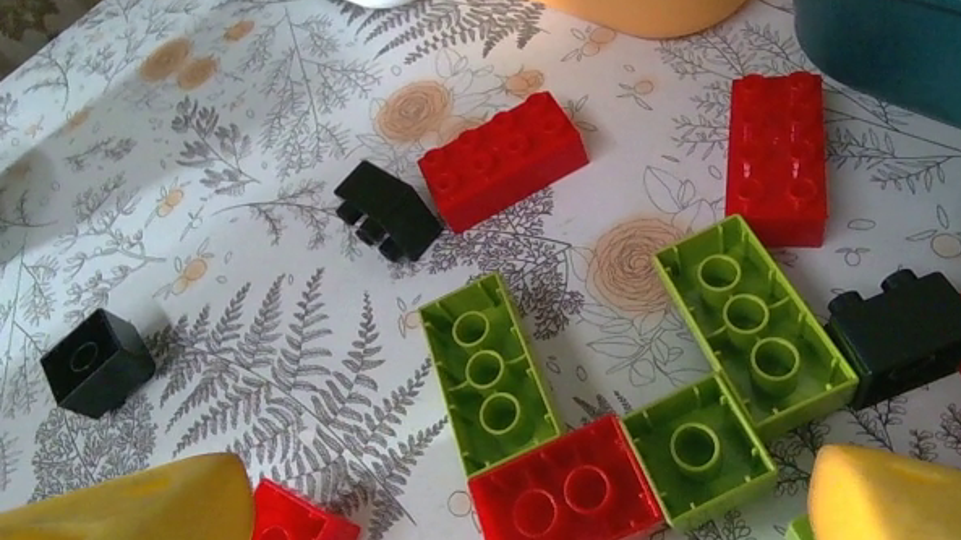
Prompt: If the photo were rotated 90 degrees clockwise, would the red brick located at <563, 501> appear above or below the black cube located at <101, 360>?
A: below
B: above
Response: A: below

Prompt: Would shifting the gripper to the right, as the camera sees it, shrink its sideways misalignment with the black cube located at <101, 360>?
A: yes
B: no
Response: B: no

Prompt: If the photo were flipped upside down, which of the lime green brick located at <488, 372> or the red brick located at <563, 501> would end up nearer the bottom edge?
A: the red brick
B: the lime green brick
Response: B: the lime green brick

